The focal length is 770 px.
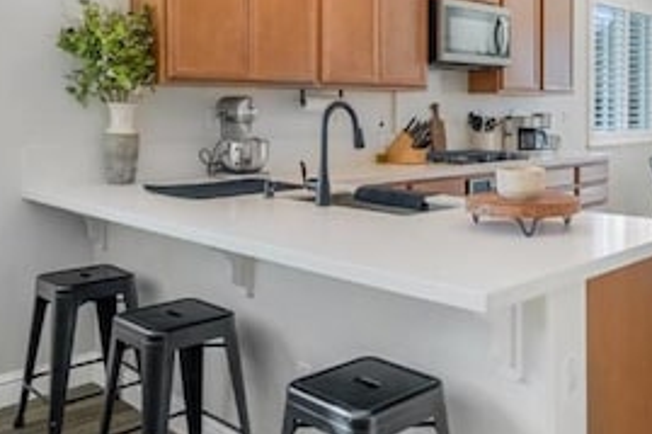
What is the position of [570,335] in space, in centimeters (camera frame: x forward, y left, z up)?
(183, -59, -28)

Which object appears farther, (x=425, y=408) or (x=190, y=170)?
(x=190, y=170)

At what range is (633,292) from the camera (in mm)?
2142

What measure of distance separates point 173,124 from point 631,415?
2.57 m

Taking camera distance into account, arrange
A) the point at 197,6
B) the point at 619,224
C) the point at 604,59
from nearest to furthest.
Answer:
1. the point at 619,224
2. the point at 197,6
3. the point at 604,59

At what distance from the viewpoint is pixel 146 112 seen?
12.5 ft

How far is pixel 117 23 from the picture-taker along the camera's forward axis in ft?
11.1

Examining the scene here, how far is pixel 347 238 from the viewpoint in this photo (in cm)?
209

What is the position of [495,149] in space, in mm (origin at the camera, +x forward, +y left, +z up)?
(5651, -1284, 514)

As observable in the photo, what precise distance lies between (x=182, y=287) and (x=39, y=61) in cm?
123

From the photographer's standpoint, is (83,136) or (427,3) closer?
(83,136)

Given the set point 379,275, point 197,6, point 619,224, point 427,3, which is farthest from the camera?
point 427,3

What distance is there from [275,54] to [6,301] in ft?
5.28

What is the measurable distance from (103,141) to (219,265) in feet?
3.77

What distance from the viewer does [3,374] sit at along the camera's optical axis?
3595 mm

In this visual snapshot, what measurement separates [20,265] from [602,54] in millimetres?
5312

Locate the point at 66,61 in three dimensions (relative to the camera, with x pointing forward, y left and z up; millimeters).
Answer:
(3515, 1133, 703)

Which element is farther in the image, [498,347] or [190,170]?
[190,170]

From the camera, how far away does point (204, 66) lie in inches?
140

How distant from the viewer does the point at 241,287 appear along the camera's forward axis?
107 inches

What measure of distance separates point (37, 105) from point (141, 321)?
1.42 m

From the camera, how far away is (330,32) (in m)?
4.09

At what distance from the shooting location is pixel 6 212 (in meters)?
3.50
